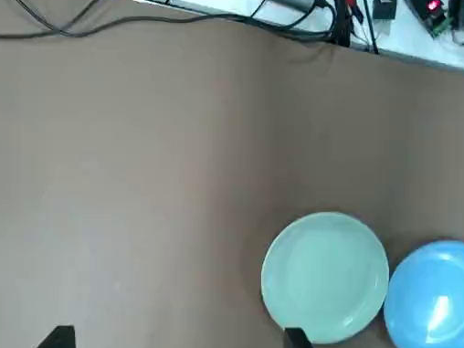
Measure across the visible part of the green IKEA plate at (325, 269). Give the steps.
Physical size ≈ 19.6 cm
Edges: (268, 249), (382, 303)
Apparent size = √((382 - 268)² + (303 - 249)²) = 126 px
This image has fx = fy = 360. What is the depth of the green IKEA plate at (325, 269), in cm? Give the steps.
Depth = focal length × physical size / apparent size = 360 × 19.6 / 126 = 56.0 cm
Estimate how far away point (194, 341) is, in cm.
54.8
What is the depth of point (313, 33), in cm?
54.9
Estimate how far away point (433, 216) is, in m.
0.570
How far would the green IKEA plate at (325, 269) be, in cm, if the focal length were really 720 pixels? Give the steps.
Depth = focal length × physical size / apparent size = 720 × 19.6 / 126 = 112.0 cm
